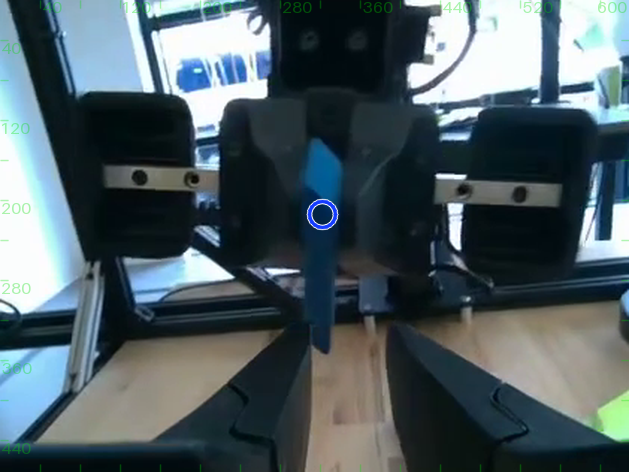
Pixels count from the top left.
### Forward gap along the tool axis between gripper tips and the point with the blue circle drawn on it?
2.4 centimetres

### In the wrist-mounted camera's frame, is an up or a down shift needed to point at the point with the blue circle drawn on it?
up

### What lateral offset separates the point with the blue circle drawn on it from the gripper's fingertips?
0.7 centimetres to the left

